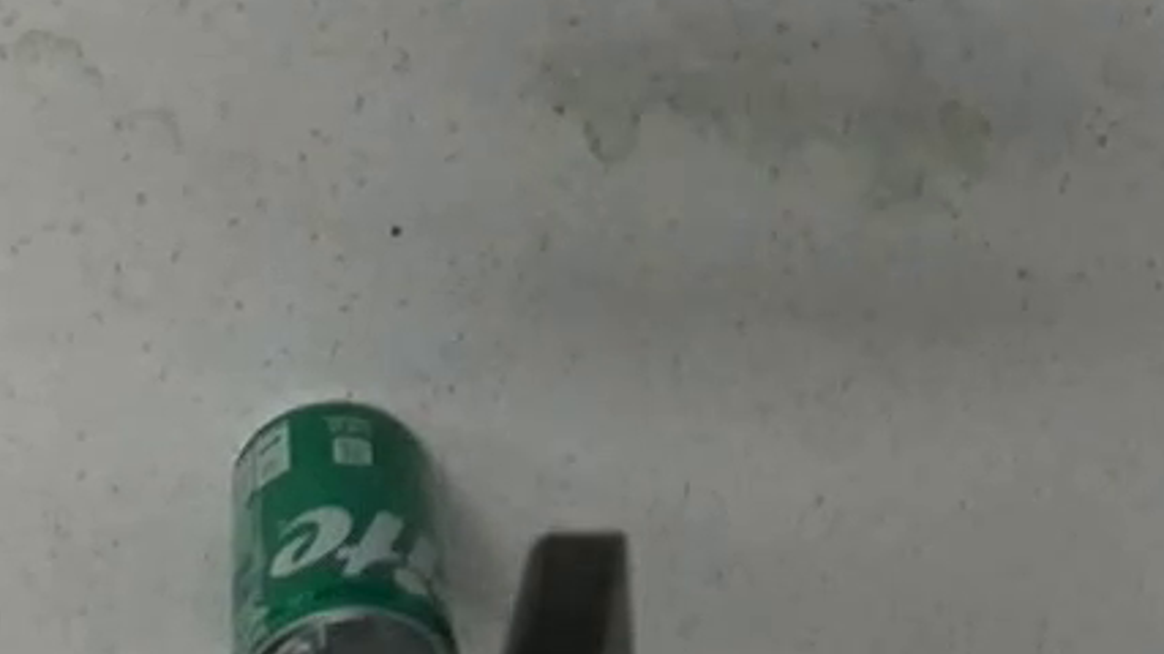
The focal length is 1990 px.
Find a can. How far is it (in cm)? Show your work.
Pixel: (342, 639)
Edge pixels: (233, 595), (440, 563)
Span in pixels = √((440 - 233)² + (595 - 563)²) = 209 px
Actual span ≈ 5.3 cm
Depth = focal length × actual span / span in pixels = 1990 × 5.3 / 209 = 50.5 cm
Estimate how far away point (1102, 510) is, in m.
0.670
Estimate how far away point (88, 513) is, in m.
0.578
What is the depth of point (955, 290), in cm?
61.0
